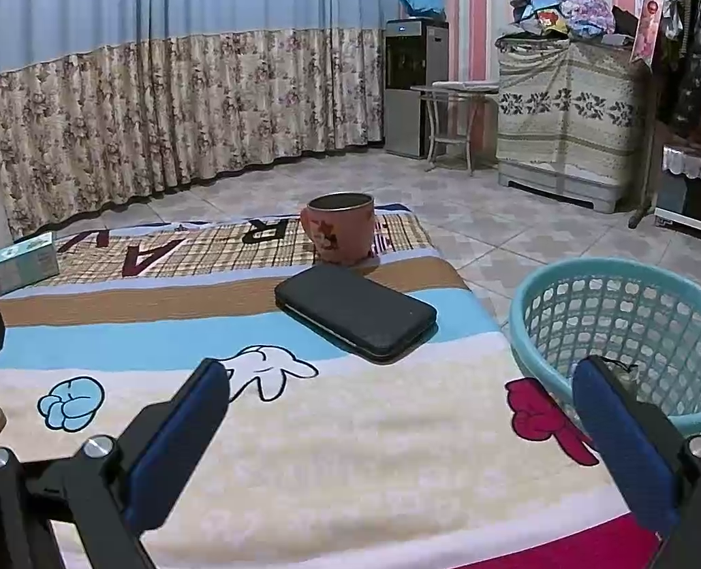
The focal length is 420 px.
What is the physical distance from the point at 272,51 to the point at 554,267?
2.650m

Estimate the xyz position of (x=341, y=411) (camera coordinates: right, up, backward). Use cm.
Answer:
(-0.8, -9.1, -29.3)

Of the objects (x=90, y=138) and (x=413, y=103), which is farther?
(x=413, y=103)

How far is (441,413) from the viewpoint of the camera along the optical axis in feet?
0.928

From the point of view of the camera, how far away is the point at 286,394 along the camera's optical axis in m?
0.309

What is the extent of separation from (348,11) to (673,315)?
9.928 feet

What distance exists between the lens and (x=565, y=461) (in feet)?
0.748

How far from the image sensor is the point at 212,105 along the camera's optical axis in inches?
93.75

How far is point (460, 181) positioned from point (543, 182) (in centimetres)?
51.8

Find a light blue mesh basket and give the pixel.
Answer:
(636, 335)

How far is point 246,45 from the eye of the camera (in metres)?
2.325

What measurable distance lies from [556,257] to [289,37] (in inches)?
87.23

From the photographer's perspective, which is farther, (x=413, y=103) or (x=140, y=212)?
(x=413, y=103)

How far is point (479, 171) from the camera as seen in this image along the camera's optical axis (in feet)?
8.447

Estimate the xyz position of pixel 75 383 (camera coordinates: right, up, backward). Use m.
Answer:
(-0.250, -0.096, -0.313)

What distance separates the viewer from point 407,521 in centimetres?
21.1

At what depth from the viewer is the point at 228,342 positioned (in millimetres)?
372

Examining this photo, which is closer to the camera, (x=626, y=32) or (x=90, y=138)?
(x=626, y=32)
